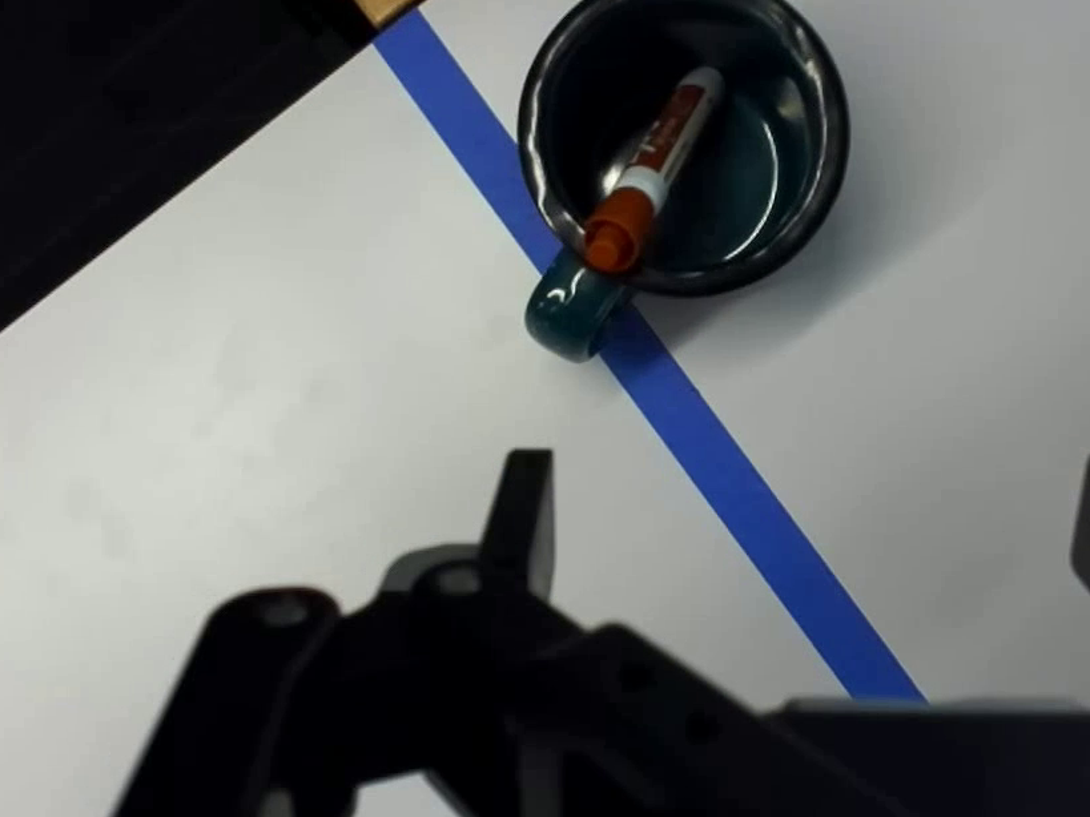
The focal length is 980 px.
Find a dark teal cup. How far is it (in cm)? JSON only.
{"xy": [683, 17], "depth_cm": 32.3}
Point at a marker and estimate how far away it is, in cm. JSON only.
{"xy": [618, 224], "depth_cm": 28.7}
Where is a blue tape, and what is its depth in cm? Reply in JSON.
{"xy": [801, 580], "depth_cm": 39.5}
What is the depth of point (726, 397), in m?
0.40
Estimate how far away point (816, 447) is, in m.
0.39
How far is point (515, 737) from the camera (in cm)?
9.8
